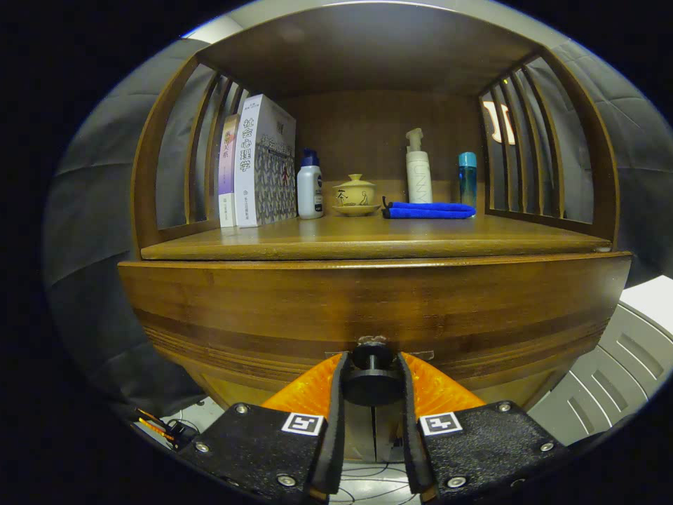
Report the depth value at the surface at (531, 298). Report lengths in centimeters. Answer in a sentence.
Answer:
The depth is 12cm.
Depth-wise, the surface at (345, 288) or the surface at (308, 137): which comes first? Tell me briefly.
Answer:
Looks like the surface at (345, 288).
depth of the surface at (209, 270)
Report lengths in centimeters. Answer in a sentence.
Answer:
The camera is 16cm from the surface at (209, 270).
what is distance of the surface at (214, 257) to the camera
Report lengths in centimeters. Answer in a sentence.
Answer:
Its depth is about 17cm.
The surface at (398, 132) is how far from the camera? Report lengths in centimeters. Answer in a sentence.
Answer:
The camera is 43cm from the surface at (398, 132).
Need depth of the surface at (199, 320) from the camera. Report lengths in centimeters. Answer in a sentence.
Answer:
The depth is 17cm.
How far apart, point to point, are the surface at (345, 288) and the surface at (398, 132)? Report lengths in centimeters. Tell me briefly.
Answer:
roughly 46cm
